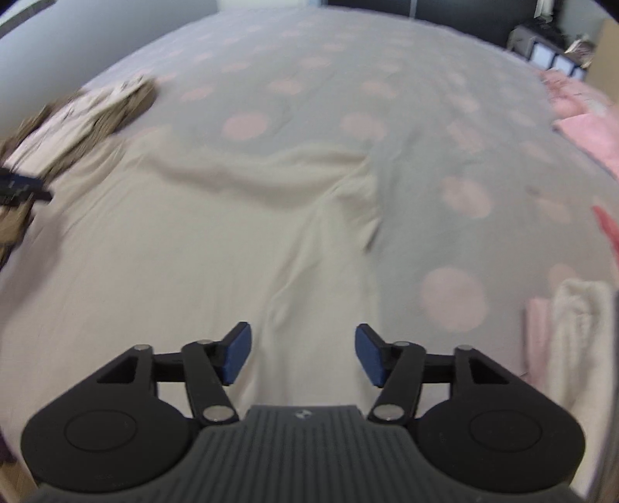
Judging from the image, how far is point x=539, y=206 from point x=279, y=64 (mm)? 582
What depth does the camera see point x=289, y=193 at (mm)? 322
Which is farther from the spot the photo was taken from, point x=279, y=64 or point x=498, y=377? point x=279, y=64
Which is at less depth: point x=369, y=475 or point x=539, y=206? point x=369, y=475
